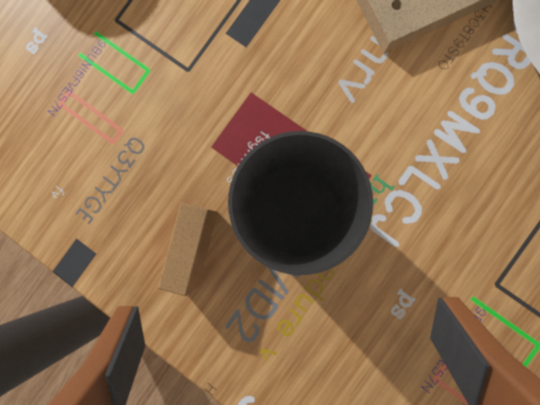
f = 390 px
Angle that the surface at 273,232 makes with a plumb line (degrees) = 90 degrees
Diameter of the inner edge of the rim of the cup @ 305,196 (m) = 0.069 m
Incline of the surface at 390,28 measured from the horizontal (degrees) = 0 degrees
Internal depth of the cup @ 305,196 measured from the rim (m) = 0.103 m
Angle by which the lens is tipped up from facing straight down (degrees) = 4 degrees
